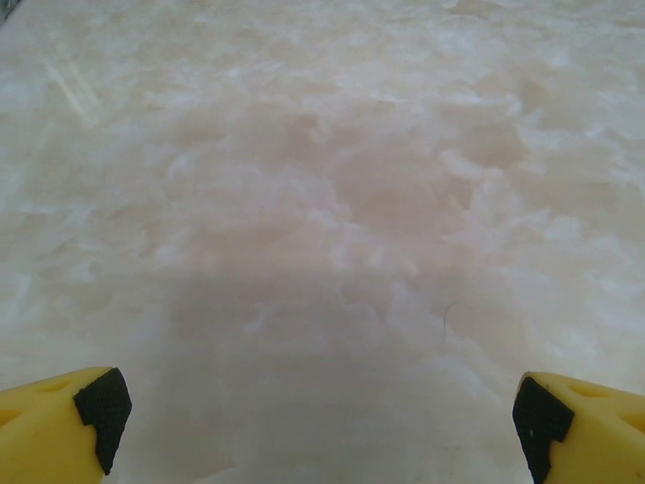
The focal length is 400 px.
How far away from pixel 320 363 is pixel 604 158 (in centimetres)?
19.1

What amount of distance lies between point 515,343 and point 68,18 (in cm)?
38.9

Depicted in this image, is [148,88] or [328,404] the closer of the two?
[328,404]

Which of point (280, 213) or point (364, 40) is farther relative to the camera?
point (364, 40)

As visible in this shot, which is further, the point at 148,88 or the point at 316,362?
the point at 148,88

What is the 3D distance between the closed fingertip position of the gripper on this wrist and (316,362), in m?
0.07

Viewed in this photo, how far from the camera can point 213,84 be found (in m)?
0.26

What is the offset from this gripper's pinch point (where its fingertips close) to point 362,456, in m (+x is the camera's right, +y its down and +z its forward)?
(0.016, 0.044, 0.052)

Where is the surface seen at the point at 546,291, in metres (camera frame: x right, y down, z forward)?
(0.104, 0.021, 0.177)

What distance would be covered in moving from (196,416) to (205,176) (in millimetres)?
124

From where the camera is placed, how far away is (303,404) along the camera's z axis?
156 mm

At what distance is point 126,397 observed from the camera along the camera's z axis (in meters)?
0.10

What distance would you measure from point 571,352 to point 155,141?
0.786 ft

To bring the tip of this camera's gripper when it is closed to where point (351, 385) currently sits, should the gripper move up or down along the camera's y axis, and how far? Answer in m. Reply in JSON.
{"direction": "down", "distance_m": 0.022}

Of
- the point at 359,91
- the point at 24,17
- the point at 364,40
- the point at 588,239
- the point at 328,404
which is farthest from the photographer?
the point at 24,17

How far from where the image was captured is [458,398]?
0.15 m

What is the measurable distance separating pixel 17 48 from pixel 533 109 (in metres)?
0.37

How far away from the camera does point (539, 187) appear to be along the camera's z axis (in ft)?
0.68

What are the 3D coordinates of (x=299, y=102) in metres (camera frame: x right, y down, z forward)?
(-0.010, -0.090, 0.249)

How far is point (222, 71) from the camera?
26.9 centimetres

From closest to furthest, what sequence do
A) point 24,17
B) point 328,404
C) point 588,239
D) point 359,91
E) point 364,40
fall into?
point 328,404 → point 588,239 → point 359,91 → point 364,40 → point 24,17

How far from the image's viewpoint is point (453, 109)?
241mm

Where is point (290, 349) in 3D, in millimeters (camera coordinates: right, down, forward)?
(-11, 44, 168)

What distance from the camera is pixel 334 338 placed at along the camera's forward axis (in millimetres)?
169

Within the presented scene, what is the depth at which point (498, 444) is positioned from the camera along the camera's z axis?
14.6cm

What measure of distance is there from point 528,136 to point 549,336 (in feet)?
0.40

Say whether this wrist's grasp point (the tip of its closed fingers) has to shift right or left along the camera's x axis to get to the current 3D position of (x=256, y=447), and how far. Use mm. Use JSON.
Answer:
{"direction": "left", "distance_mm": 23}
